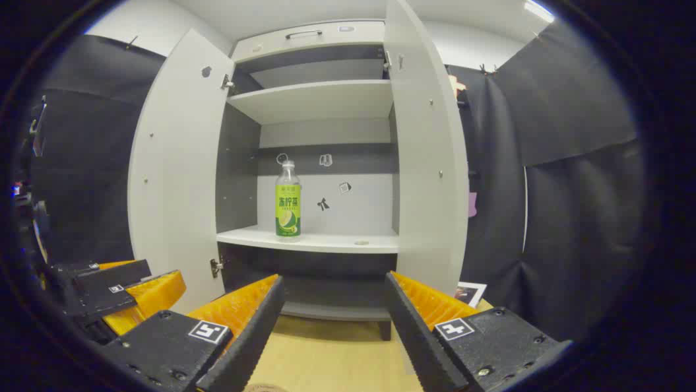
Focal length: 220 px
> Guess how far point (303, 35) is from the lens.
It's 0.444m away.
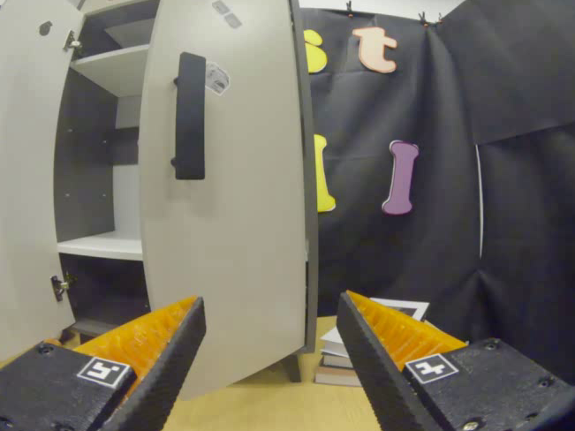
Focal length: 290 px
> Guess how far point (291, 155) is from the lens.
It's 0.417m away.
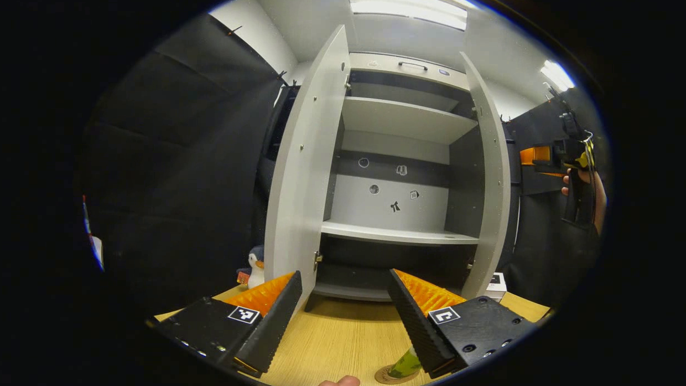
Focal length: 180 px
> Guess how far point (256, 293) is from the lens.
It's 0.094m away.
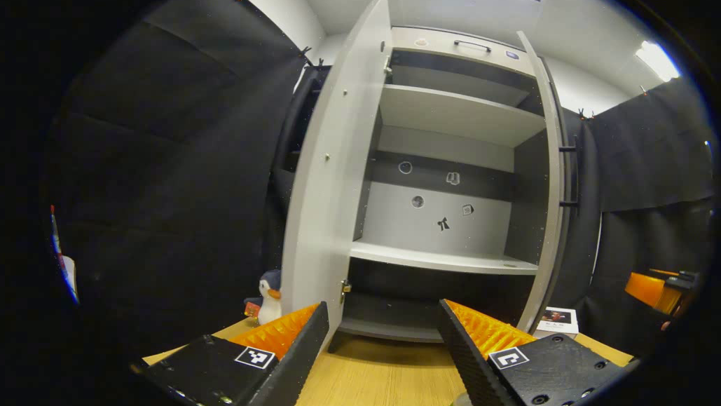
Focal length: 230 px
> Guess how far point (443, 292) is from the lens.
It's 0.597m away.
